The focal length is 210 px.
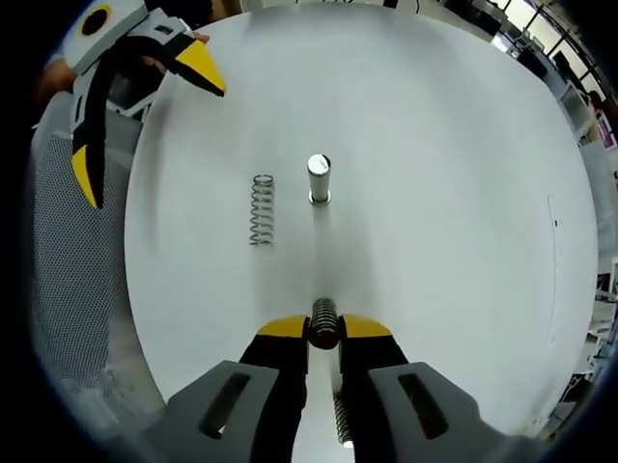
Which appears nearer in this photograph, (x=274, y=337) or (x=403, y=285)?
(x=274, y=337)

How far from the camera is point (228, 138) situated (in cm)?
15.9

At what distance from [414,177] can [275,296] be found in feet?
0.470

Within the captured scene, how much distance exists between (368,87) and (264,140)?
0.118 metres

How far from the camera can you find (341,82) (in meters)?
0.168

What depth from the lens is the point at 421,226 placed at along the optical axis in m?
0.146

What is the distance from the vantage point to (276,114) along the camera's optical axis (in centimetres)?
16.2

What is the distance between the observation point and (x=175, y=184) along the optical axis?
0.153m

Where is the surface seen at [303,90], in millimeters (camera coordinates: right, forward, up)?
(-13, 166, 133)

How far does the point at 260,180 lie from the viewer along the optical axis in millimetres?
152

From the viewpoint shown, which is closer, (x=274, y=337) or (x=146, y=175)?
(x=274, y=337)

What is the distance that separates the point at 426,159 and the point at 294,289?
15.3cm

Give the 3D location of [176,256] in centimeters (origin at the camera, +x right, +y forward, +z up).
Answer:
(-12.0, 14.3, -2.4)

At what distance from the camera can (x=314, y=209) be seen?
0.487 ft

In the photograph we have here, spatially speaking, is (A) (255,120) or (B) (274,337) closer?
(B) (274,337)

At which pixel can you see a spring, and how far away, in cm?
(324,323), 10.6 cm

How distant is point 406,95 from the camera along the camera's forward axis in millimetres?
167

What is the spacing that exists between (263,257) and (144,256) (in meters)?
0.127
